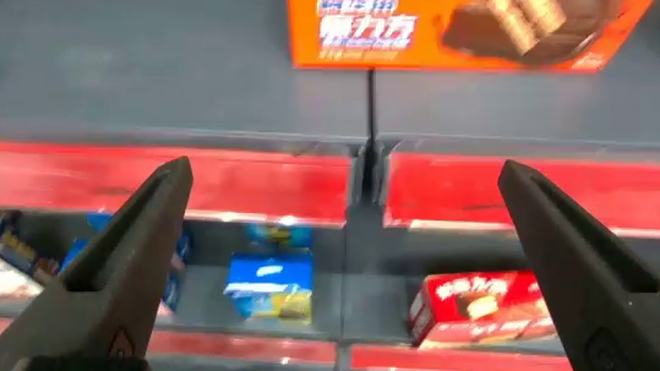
How far from the orange box seen at (469, 12) is pixel (549, 229) (centimeters)? A rough figure will do.
Close to 15 centimeters.

How far from pixel (292, 20) is pixel (413, 48) (centimeters)? A rough figure will do.
Close to 7 centimeters.

How far from pixel (96, 1) is pixel (228, 207) (centimeters)? A rough figure will do.
Close to 19 centimeters.

